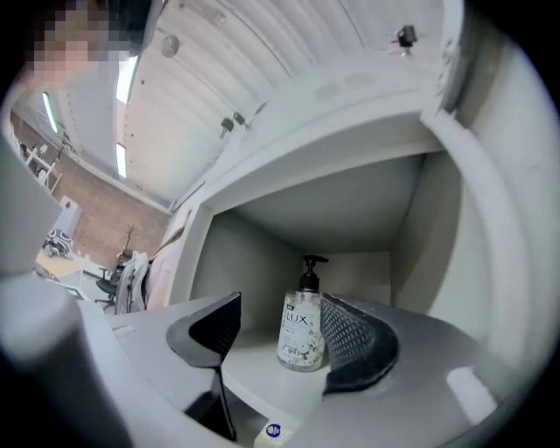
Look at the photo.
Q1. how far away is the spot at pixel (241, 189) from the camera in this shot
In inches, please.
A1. 5.2 in

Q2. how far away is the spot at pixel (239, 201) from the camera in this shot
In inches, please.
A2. 5.8 in

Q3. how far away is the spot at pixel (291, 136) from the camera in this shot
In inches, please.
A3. 3.6 in

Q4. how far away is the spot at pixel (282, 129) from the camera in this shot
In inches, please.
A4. 4.2 in

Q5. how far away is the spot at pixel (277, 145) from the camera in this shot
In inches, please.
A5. 3.9 in

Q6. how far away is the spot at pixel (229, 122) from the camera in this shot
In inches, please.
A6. 7.3 in

